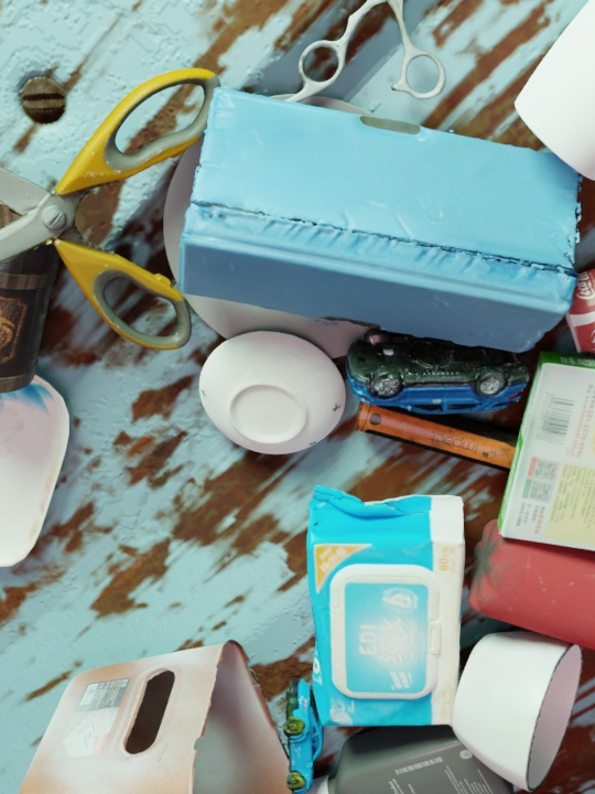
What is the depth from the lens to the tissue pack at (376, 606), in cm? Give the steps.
Edges: (385, 499), (385, 726)
Real span across the view ≈ 17.0 cm
Apparent span = 726 - 499 = 227 px
Focal length ≈ 1010 px
Distance from the camera = focal length × real span / apparent span = 1010 × 17.0 / 227 = 75.6 cm
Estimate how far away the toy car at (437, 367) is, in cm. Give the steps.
Edges: (345, 359), (525, 389)
Real span across the view ≈ 12.0 cm
Apparent span = √((525 - 345)² + (389 - 359)²) = 182 px
Distance from the camera = focal length × real span / apparent span = 1010 × 12.0 / 182 = 66.6 cm
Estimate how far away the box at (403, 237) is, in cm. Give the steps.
Edges: (189, 198), (576, 272)
Real span across the view ≈ 24.3 cm
Apparent span = √((576 - 189)² + (272 - 198)²) = 394 px
Distance from the camera = focal length × real span / apparent span = 1010 × 24.3 / 394 = 62.3 cm
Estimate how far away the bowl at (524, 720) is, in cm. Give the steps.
Edges: (539, 634), (500, 776)
Real span across the view ≈ 11.0 cm
Apparent span = √((539 - 500)² + (776 - 634)²) = 147 px
Distance from the camera = focal length × real span / apparent span = 1010 × 11.0 / 147 = 75.6 cm
